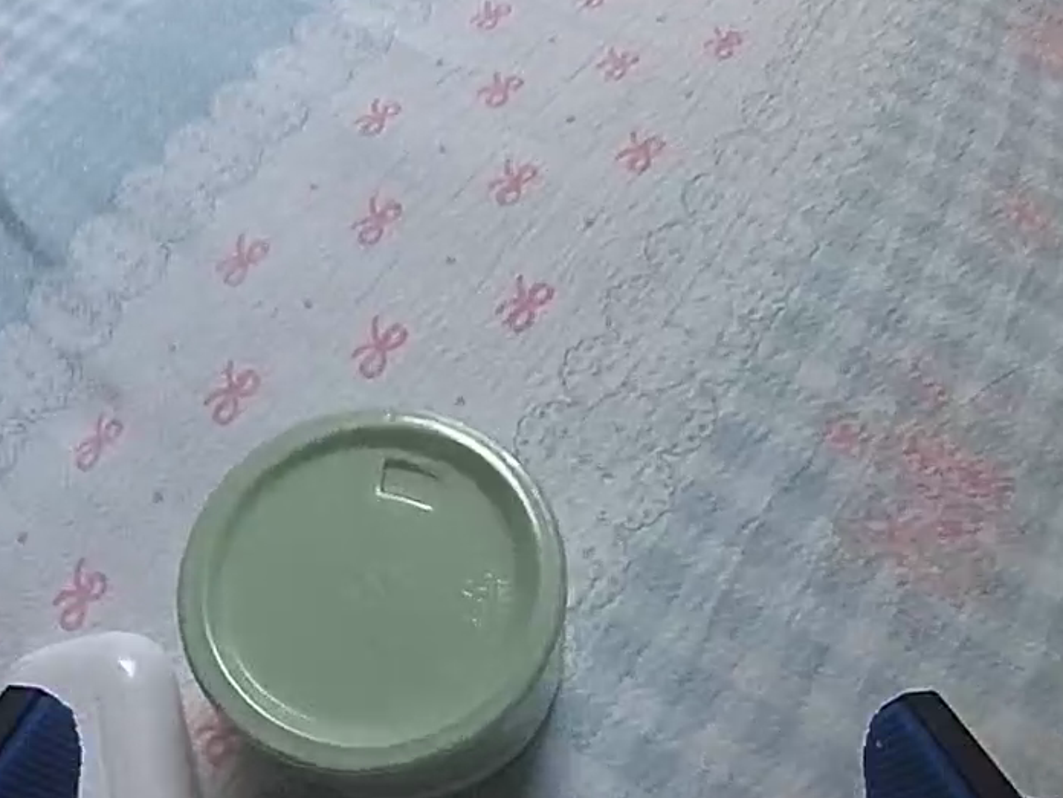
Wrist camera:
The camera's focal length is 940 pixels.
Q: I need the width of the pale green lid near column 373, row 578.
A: I'd estimate 6.8 centimetres.
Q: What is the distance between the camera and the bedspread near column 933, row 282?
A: It's 22.3 centimetres away.
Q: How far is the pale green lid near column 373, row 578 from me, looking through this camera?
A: Around 16.0 centimetres.
